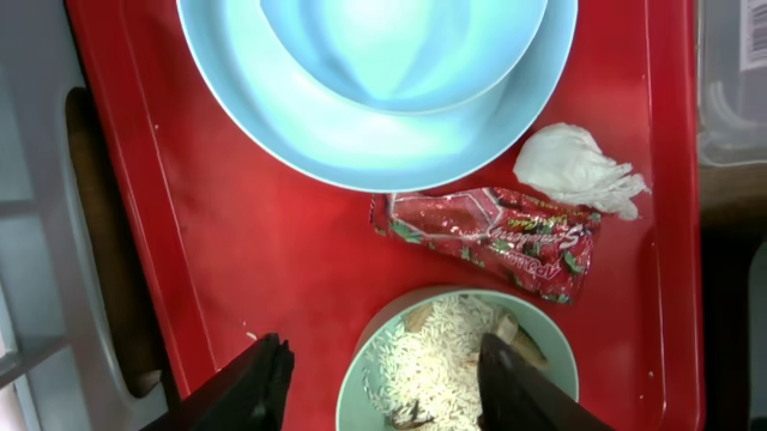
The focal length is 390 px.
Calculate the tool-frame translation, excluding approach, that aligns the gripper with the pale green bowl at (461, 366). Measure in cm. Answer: right: 4.5, down: 10.1
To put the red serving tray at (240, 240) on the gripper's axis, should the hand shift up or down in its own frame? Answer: down
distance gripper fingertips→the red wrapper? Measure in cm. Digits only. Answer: 13.9
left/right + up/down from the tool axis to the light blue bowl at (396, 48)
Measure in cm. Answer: right: 0.7, up: 6.2
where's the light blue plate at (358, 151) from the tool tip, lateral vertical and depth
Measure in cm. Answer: left: 1.2, up: 1.5, forward: 12.0
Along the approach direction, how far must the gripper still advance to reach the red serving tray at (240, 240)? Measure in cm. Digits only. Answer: 10.5
